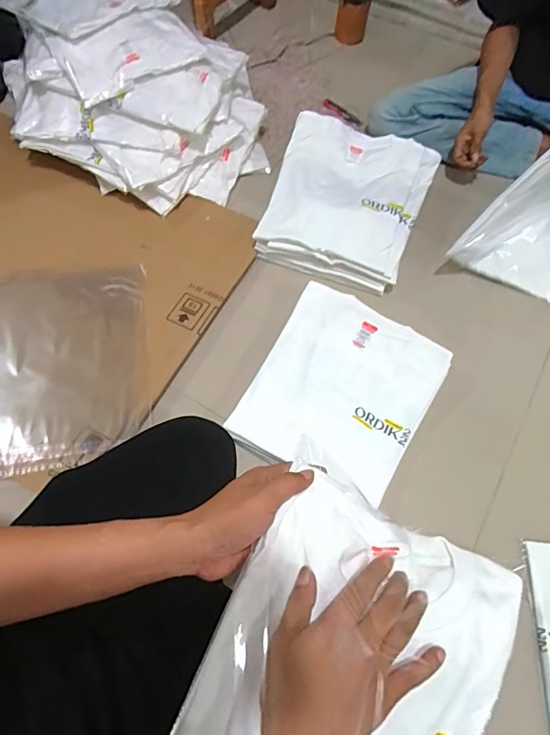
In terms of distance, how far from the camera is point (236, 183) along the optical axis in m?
1.05

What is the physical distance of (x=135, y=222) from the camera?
0.99 meters

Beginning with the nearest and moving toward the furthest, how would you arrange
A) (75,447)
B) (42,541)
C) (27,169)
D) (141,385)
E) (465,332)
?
(42,541)
(75,447)
(141,385)
(465,332)
(27,169)

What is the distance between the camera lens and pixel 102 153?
3.078 ft

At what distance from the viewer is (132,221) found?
99.2 centimetres

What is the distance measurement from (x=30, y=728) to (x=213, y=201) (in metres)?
0.92

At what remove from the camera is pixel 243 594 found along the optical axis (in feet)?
1.36

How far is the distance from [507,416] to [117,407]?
0.70m

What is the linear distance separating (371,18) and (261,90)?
459 mm

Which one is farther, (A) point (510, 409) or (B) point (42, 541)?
(A) point (510, 409)

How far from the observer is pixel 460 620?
448 millimetres

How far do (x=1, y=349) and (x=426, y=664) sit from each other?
821 millimetres

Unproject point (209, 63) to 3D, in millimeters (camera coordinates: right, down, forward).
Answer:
(-135, -623, 956)

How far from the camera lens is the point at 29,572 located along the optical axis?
36.8 cm

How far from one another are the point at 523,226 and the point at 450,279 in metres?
0.17

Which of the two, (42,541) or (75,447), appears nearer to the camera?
(42,541)

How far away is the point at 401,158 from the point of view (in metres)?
0.98

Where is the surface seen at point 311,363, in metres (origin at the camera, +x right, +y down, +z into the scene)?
(0.066, -0.007, 0.832)

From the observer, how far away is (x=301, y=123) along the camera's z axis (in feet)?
3.26

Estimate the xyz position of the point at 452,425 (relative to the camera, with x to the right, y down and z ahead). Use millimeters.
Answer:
(322, 104, 844)

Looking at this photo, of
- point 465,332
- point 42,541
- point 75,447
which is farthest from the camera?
point 465,332

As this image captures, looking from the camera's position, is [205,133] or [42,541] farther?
[205,133]

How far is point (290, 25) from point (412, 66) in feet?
1.25
